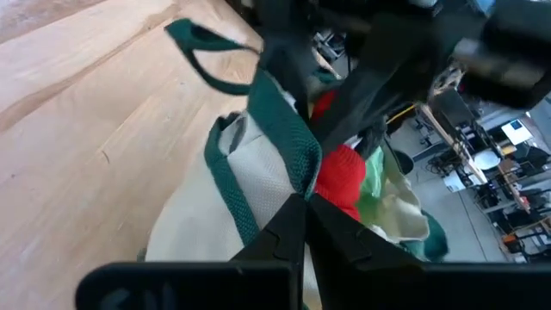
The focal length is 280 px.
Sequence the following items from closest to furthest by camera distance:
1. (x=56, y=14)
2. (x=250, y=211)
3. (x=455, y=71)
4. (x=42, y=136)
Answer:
1. (x=250, y=211)
2. (x=455, y=71)
3. (x=42, y=136)
4. (x=56, y=14)

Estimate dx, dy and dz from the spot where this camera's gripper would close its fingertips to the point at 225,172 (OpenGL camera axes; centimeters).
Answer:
(-3.4, 1.2, -1.2)

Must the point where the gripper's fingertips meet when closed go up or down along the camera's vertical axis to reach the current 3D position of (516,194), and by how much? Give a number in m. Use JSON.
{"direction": "down", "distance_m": 0.583}

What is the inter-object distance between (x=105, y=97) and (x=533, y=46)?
0.926 feet

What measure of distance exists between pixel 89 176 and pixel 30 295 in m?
0.079

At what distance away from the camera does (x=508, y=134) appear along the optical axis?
444.7cm

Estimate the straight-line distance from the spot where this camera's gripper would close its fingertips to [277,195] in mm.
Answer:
11

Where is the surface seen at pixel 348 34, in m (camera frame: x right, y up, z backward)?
(0.039, 0.069, -0.155)

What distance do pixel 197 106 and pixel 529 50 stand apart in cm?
27.7

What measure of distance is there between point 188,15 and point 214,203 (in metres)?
0.355

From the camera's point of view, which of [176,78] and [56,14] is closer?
[56,14]

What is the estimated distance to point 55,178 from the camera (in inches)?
7.27

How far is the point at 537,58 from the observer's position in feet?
0.382

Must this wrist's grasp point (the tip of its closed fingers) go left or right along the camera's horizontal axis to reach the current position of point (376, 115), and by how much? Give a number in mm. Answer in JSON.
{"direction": "right", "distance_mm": 41}

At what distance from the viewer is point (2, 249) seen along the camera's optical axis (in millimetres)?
152

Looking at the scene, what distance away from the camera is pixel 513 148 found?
4.501 meters

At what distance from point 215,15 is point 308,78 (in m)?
0.347

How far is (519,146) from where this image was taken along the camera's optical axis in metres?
4.477

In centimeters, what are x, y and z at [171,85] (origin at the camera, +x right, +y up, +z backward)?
(-11.5, 7.7, -30.0)

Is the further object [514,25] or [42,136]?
[42,136]

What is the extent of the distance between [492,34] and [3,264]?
26.8cm

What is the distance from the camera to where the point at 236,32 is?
45.7 cm

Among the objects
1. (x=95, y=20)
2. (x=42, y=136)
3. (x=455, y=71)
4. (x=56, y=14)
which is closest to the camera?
(x=455, y=71)

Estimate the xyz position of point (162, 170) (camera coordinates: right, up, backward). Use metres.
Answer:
(-0.101, -0.012, -0.243)

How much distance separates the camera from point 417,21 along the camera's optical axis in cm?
11.5

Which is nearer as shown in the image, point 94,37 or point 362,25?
point 362,25

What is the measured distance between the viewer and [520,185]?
4.524 metres
